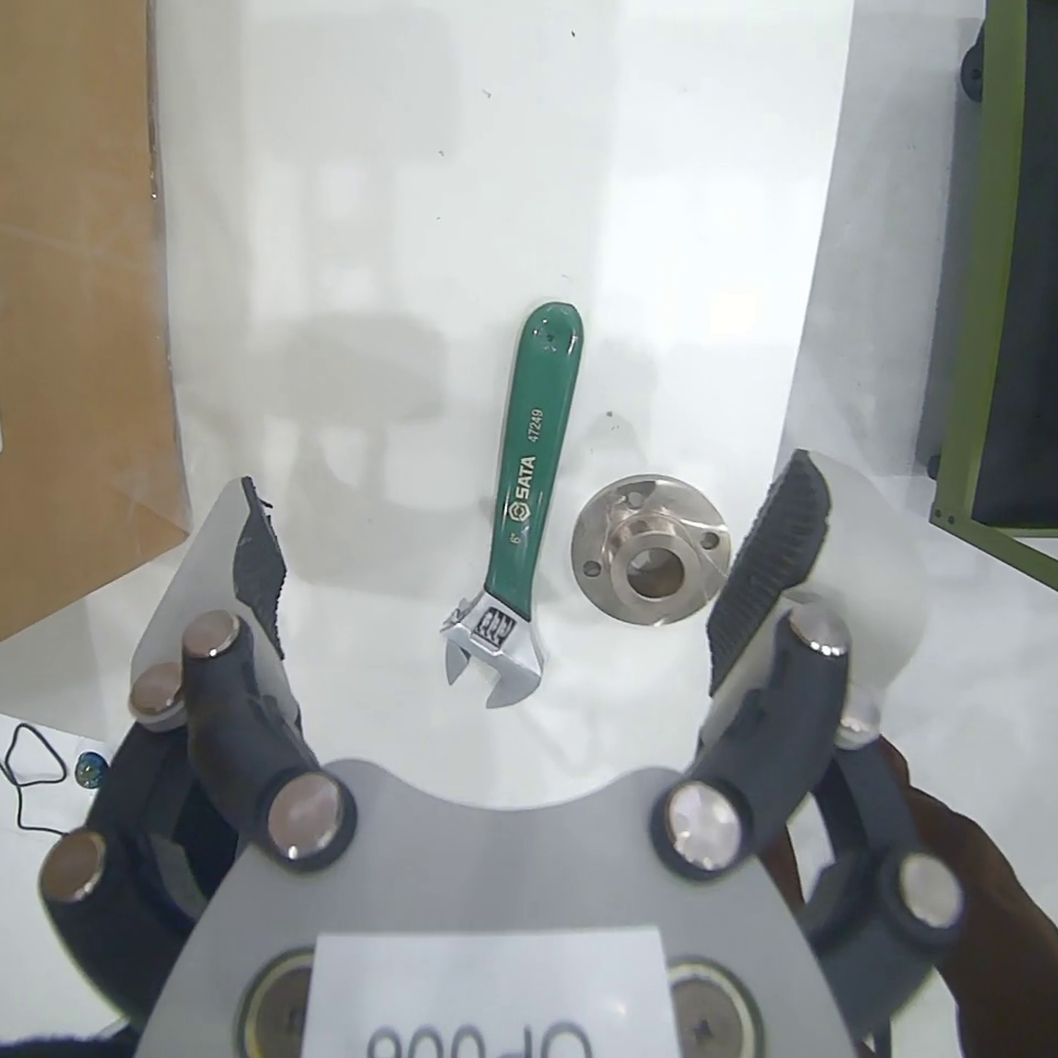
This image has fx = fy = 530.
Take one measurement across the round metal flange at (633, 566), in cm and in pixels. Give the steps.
Real size ≈ 5.6 cm
Edge pixels: (595, 605), (703, 496)
Size in the image = √((703 − 595)² + (605 − 496)²) = 153 px
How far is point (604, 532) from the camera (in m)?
0.187
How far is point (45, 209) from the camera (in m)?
0.145
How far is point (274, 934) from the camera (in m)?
0.049
